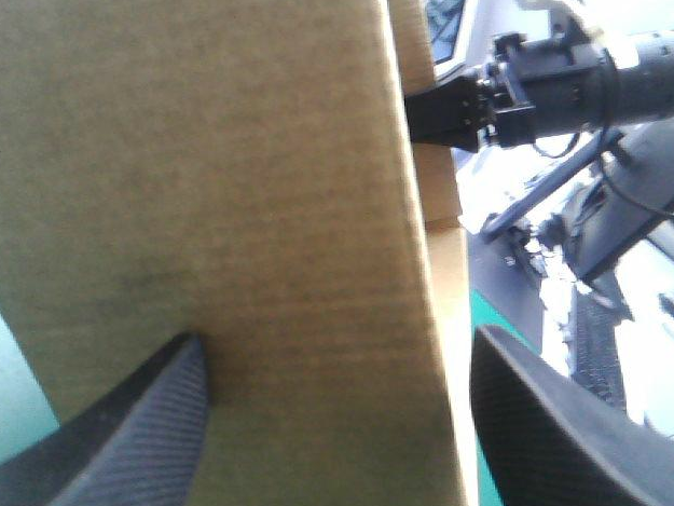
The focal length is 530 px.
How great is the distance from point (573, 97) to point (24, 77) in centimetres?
31.6

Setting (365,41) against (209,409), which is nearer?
(365,41)

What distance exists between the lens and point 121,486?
0.077 m

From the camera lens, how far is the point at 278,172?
0.100 metres

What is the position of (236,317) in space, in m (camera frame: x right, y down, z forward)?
(-0.022, 0.014, 0.115)

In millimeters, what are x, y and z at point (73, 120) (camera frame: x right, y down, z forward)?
(-51, -26, 103)

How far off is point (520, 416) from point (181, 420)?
61 millimetres

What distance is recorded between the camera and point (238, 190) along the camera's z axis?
0.103 meters

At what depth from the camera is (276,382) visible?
120mm

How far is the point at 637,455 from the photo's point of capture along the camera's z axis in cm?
7.1

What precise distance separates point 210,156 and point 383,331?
0.049 metres

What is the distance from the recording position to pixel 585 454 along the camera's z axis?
72 millimetres

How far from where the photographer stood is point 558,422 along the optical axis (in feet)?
0.263

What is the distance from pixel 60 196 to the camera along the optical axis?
11.1 centimetres

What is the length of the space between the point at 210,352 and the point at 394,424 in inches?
1.70

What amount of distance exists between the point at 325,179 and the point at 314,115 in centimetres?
1.2

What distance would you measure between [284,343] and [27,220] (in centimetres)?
6.1

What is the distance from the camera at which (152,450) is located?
0.089 metres

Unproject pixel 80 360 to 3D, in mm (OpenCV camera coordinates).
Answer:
(-61, 25, 128)

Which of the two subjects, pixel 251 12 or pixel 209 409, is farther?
pixel 209 409
